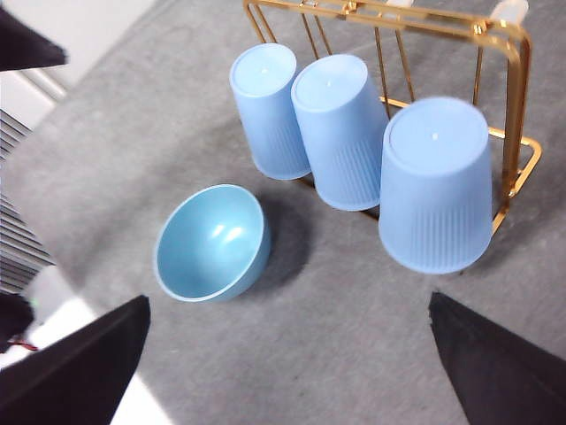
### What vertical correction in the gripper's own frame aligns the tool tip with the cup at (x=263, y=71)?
Up 6.1 cm

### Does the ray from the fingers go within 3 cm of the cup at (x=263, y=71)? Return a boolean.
False

